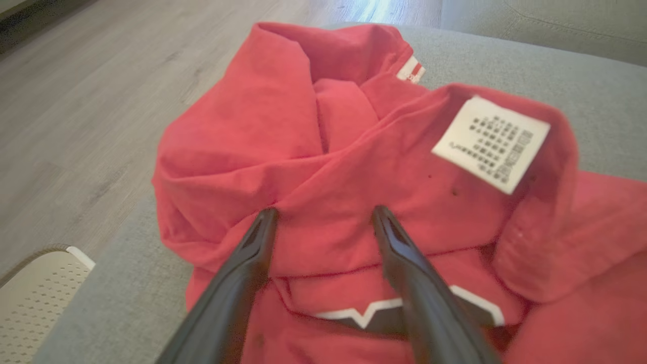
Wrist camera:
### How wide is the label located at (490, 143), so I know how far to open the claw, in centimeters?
About 2.5 cm, judging by the image.

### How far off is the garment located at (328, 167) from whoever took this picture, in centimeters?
About 9.1 cm from the camera.

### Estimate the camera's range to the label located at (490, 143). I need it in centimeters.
Close to 7.4 cm.

